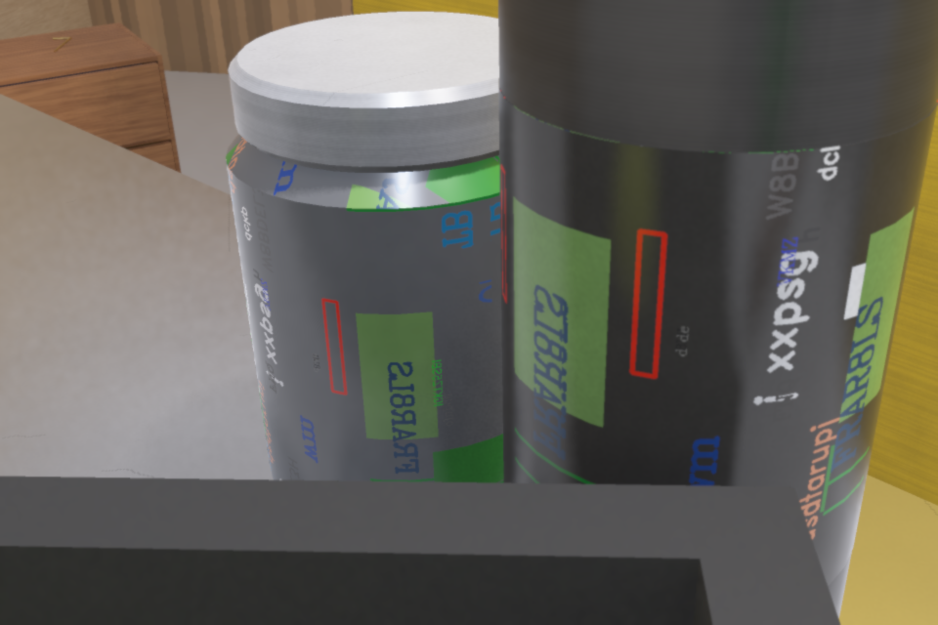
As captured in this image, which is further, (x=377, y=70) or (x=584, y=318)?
(x=377, y=70)

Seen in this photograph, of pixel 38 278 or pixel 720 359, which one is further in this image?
pixel 38 278

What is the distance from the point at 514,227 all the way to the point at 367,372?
70 millimetres

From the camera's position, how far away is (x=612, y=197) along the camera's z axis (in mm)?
133

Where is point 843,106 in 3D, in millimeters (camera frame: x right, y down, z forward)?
(44, -24, 124)

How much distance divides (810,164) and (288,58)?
0.118 m

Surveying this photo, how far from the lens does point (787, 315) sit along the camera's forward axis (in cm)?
13.6

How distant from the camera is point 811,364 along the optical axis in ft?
0.461

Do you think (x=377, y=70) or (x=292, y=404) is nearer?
(x=377, y=70)

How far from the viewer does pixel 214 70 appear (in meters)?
3.692

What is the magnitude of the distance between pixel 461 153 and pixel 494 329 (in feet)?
0.122

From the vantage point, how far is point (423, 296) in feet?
0.665

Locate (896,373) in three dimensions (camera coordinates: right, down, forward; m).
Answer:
(0.217, 0.031, 0.542)

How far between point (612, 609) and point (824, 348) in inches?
1.76

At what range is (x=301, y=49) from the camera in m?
0.216

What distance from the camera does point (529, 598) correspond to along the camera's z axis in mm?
127

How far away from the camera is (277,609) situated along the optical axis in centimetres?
13.0
